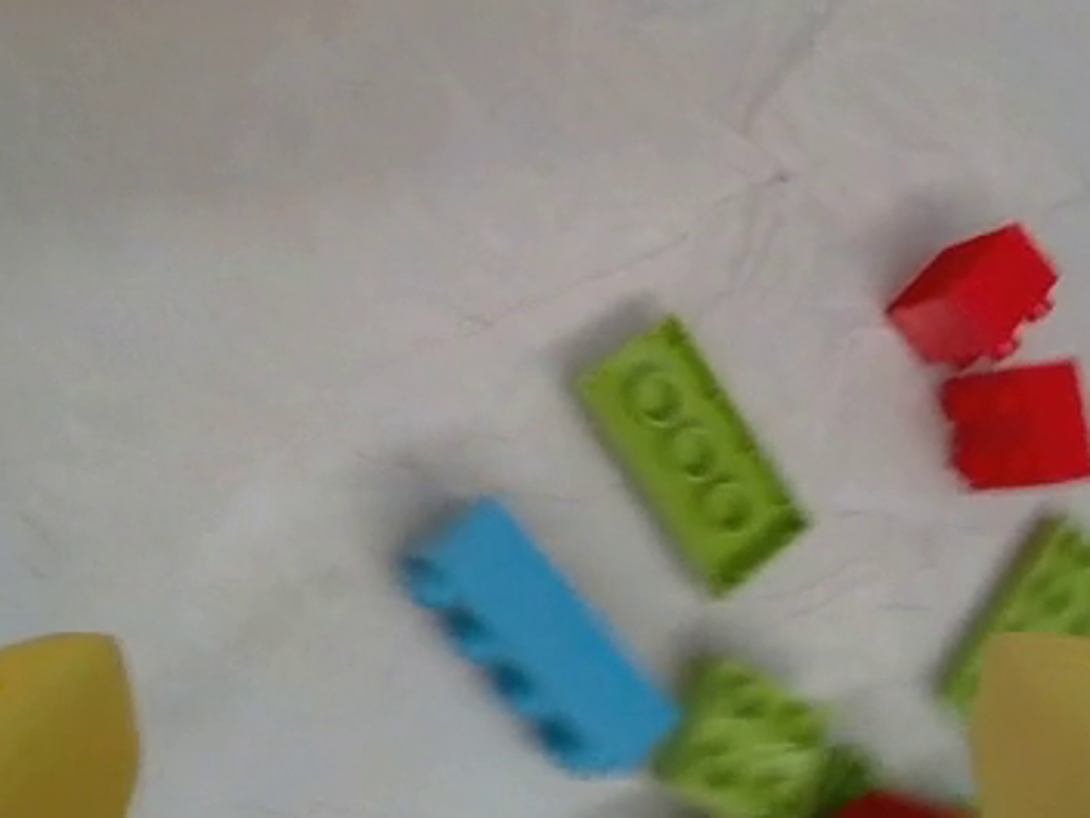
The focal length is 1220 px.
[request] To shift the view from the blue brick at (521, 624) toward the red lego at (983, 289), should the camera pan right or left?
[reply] right
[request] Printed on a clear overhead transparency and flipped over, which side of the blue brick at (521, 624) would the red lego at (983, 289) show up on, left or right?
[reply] left
